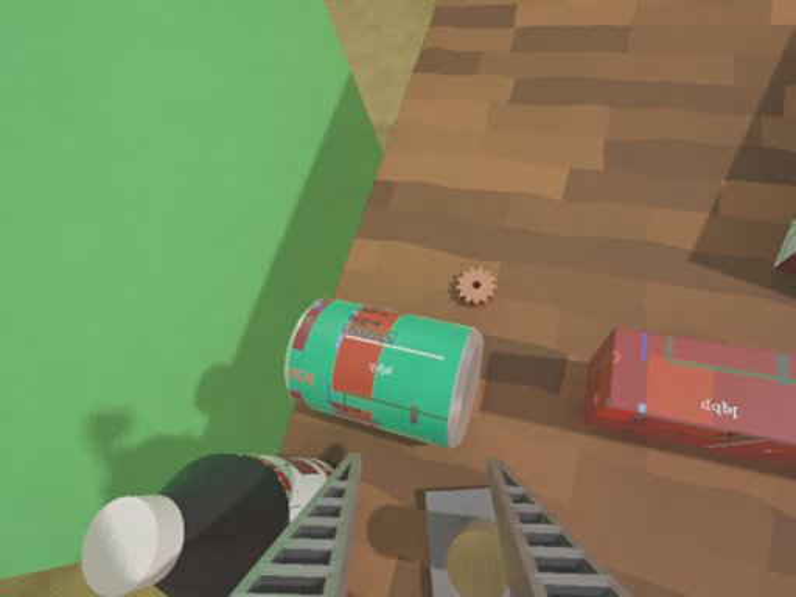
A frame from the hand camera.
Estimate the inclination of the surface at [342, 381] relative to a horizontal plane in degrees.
30
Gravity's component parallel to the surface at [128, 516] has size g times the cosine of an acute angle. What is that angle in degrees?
90
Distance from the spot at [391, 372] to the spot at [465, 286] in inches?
4
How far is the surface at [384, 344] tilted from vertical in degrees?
77
